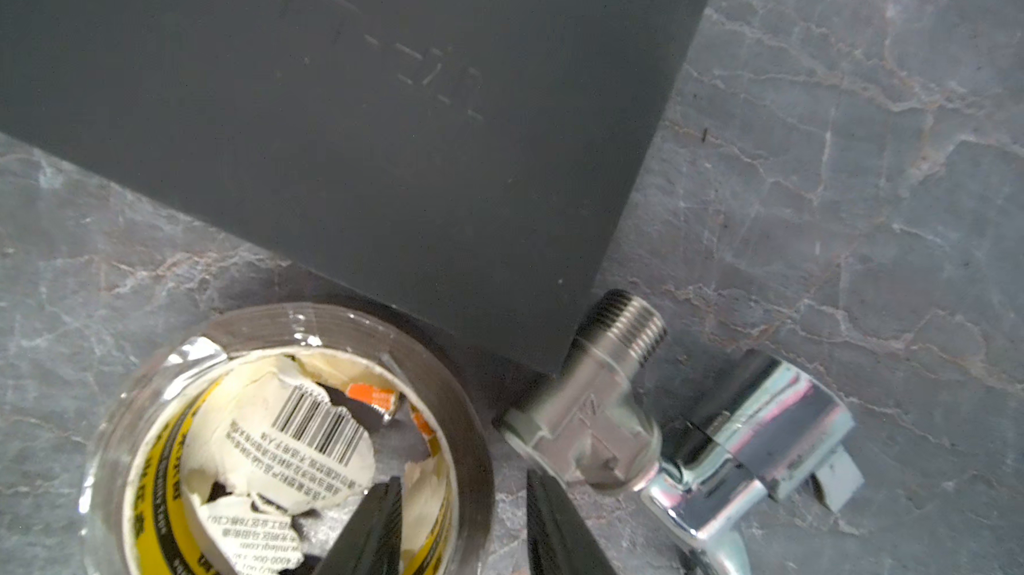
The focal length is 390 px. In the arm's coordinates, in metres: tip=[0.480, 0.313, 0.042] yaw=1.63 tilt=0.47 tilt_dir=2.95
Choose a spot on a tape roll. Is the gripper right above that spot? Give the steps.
Tape roll: at (279, 482)
Going straight down, the gripper lands at: (463, 496)
Offset right in the picture ≈ -0.051 m
Offset up in the picture ≈ 0.000 m
Picture right, in the arm's axes = (cos(yaw), sin(yaw)) = (cos(1.63), sin(1.63)) = (-0.059, 0.998)
Picture up, in the arm's axes = (-sin(yaw), cos(yaw)) = (-0.998, -0.059)
Move = offset right * picture right + offset up * picture up = -0.051 * (-0.059, 0.998) + 0.000 * (-0.998, -0.059) = (0.003, -0.051) m
Goal = tip + move = (0.480, 0.313) + (0.003, -0.051) = (0.483, 0.262) m
Length of the move = sqrt(0.003^2 + (-0.051)^2) = 0.051 m
Lined up (within 0.02 m)? 0.051 >= 0.02, so no
